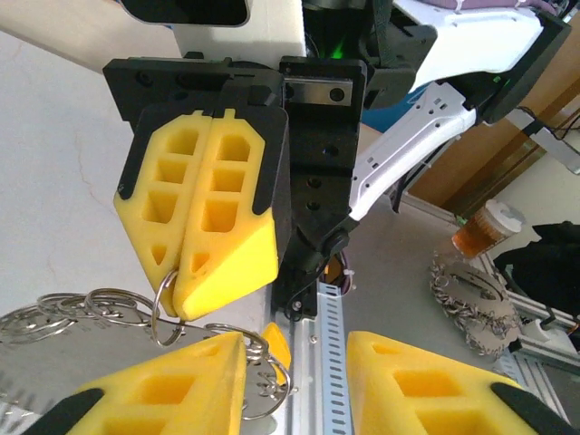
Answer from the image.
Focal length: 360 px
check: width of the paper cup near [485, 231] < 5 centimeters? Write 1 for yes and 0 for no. 0
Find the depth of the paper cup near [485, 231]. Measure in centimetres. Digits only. 78.1
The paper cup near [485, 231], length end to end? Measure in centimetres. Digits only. 14.7
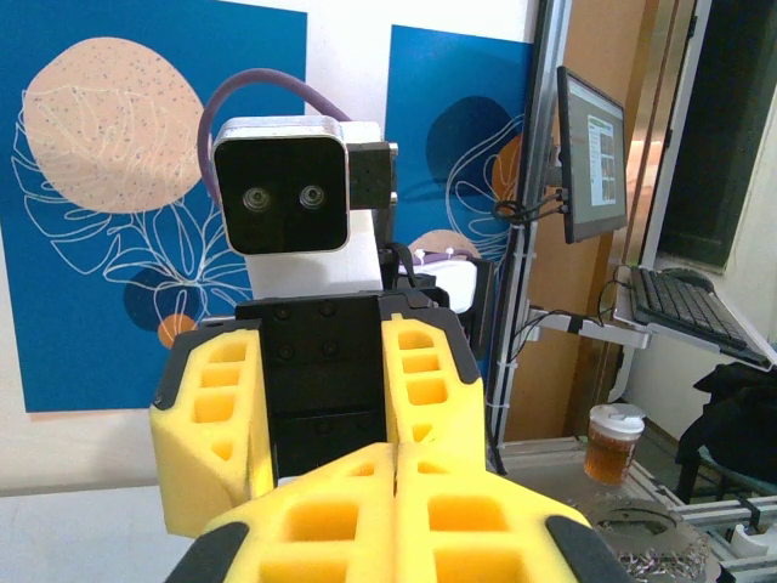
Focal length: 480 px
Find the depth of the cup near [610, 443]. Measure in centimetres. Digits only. 84.8
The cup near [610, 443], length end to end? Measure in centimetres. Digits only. 14.9
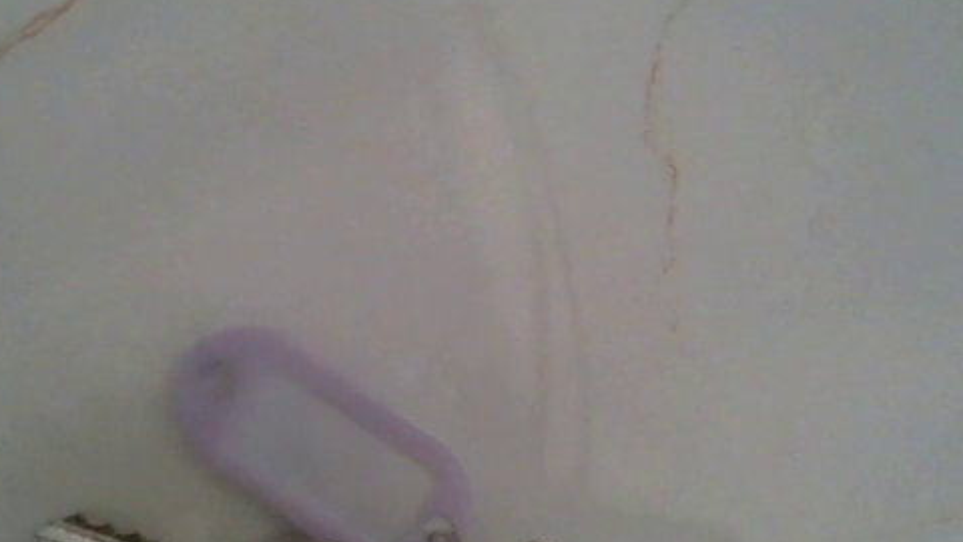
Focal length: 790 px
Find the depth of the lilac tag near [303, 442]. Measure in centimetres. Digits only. 12.5
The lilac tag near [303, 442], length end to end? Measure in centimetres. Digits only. 4.7
